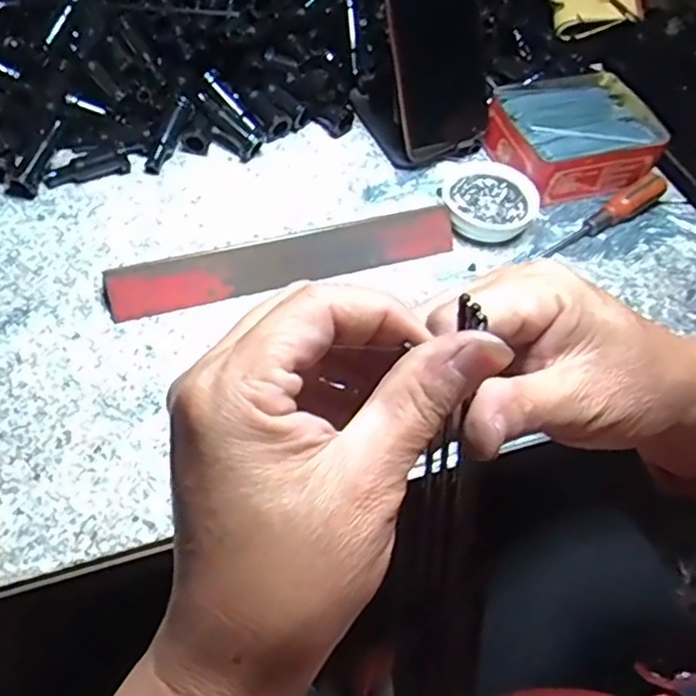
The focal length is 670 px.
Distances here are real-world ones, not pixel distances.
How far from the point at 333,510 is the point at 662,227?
0.499m

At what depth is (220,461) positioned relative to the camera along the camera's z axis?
0.163 meters

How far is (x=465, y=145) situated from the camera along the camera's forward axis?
0.583 metres

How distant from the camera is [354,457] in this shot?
0.176 metres

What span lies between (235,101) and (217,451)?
486 millimetres

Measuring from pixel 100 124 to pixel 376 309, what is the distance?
1.540 feet

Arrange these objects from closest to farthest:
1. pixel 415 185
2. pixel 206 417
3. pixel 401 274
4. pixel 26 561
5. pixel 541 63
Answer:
pixel 206 417, pixel 26 561, pixel 401 274, pixel 415 185, pixel 541 63

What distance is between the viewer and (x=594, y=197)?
0.577m

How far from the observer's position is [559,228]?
22.02 inches

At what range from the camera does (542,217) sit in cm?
56.0

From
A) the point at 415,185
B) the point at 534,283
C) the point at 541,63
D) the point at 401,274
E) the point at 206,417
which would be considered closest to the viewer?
the point at 206,417

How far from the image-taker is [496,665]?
644 mm

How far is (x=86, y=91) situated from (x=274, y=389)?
484 millimetres

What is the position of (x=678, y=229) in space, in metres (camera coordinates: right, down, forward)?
(0.269, -0.097, 0.572)

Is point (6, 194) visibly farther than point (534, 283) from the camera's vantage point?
Yes

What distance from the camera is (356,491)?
17.2 centimetres

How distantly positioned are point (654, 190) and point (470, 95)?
0.552 feet

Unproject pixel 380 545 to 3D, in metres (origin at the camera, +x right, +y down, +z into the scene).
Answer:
(0.008, 0.050, 0.174)

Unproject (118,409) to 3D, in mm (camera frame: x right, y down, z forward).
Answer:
(-148, 39, 426)

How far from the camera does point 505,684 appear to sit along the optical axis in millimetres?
643

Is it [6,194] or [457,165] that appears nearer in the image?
[6,194]

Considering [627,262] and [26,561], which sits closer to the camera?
[26,561]

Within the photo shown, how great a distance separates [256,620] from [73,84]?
515mm
